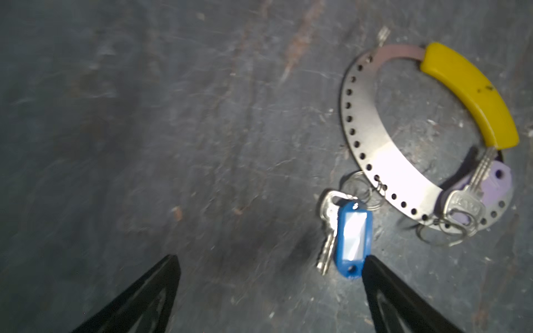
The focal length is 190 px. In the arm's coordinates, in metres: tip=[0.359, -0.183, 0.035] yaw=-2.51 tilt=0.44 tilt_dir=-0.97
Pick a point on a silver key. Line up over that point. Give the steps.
Silver key: pixel (328, 207)
Going straight down, the gripper lands at: (267, 241)
Error right in the picture ≈ 0.040 m
Error up in the picture ≈ 0.021 m
Picture right, in the arm's axes = (cos(yaw), sin(yaw)) = (cos(-2.51), sin(-2.51)) = (-0.807, -0.590)
Picture up, in the arm's axes = (-sin(yaw), cos(yaw)) = (0.590, -0.807)
Move = error right * picture right + error up * picture up = 0.040 * (-0.807, -0.590) + 0.021 * (0.590, -0.807) = (-0.020, -0.041) m
Target = tip + move = (0.359, -0.183) + (-0.020, -0.041) = (0.339, -0.224) m
Distance to move = sqrt((-0.020)^2 + (-0.041)^2) = 0.046 m
Lined up already (within 0.02 m)? 0.046 >= 0.02, so no
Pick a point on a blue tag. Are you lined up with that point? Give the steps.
Blue tag: pixel (354, 236)
Going straight down, the gripper lands at: (267, 241)
Error right in the picture ≈ 0.056 m
Error up in the picture ≈ 0.005 m
Picture right, in the arm's axes = (cos(yaw), sin(yaw)) = (cos(-2.51), sin(-2.51)) = (-0.807, -0.590)
Picture up, in the arm's axes = (-sin(yaw), cos(yaw)) = (0.590, -0.807)
Move = error right * picture right + error up * picture up = 0.056 * (-0.807, -0.590) + 0.005 * (0.590, -0.807) = (-0.042, -0.037) m
Target = tip + move = (0.359, -0.183) + (-0.042, -0.037) = (0.317, -0.220) m
Distance to move = sqrt((-0.042)^2 + (-0.037)^2) = 0.056 m
Lined up (within 0.02 m)? 0.056 >= 0.02, so no
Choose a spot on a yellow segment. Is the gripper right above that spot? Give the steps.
Yellow segment: pixel (445, 64)
Going straight down, the gripper lands at: (267, 241)
Error right in the picture ≈ 0.114 m
Error up in the picture ≈ 0.109 m
Picture right, in the arm's axes = (cos(yaw), sin(yaw)) = (cos(-2.51), sin(-2.51)) = (-0.807, -0.590)
Picture up, in the arm's axes = (-sin(yaw), cos(yaw)) = (0.590, -0.807)
Move = error right * picture right + error up * picture up = 0.114 * (-0.807, -0.590) + 0.109 * (0.590, -0.807) = (-0.028, -0.155) m
Target = tip + move = (0.359, -0.183) + (-0.028, -0.155) = (0.331, -0.338) m
Distance to move = sqrt((-0.028)^2 + (-0.155)^2) = 0.158 m
Lined up (within 0.02 m)? 0.158 >= 0.02, so no
